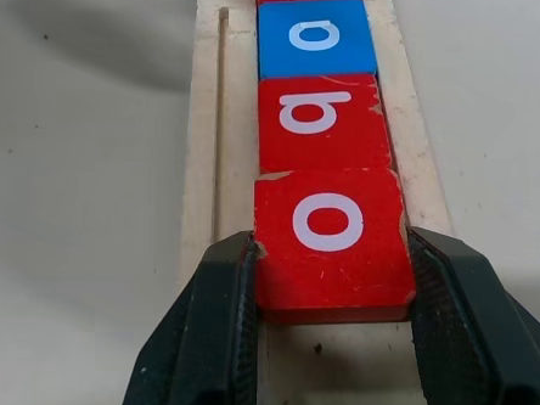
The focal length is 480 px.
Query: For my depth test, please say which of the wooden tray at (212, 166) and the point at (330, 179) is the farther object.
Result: The wooden tray at (212, 166)
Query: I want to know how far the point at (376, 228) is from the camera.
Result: Approximately 0.092m
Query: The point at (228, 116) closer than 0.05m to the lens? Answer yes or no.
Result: No
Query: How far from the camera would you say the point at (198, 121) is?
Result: Approximately 0.128m
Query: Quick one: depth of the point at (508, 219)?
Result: Approximately 0.112m
